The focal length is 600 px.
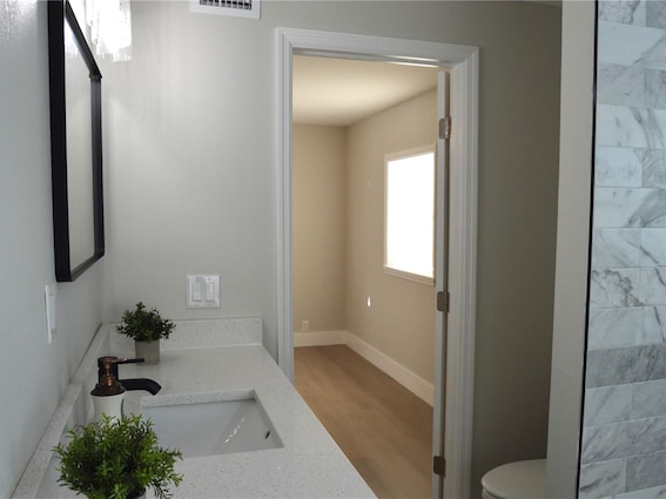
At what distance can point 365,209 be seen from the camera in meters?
6.36

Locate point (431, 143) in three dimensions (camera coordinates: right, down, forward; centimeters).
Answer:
(81, -87, 489)

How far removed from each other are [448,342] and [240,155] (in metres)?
1.25

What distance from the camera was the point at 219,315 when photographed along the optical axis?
7.73 ft

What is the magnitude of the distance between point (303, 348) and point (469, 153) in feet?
14.8

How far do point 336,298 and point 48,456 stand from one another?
19.7ft

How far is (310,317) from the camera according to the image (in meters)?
6.89

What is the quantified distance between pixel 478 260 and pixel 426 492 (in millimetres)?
1367

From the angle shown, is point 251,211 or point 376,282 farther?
point 376,282

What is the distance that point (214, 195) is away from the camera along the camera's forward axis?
2.34 meters

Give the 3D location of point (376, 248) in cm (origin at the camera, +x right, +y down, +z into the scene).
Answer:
(44, -1, 607)

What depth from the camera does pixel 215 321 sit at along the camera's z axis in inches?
91.5

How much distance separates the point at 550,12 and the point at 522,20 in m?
0.17

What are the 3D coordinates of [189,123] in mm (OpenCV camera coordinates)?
(-546, -479, 2289)

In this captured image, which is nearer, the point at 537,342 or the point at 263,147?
the point at 263,147

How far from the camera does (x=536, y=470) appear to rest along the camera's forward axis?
7.70 ft

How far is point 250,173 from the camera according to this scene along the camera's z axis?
7.76 feet

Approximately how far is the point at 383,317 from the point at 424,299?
0.97m

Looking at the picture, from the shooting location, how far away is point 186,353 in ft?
7.29

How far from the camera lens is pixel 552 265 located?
9.22 ft

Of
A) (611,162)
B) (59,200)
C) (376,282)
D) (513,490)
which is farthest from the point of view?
(376,282)

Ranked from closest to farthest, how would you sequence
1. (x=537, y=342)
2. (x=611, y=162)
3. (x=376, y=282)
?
1. (x=611, y=162)
2. (x=537, y=342)
3. (x=376, y=282)

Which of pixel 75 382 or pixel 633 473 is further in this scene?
pixel 633 473
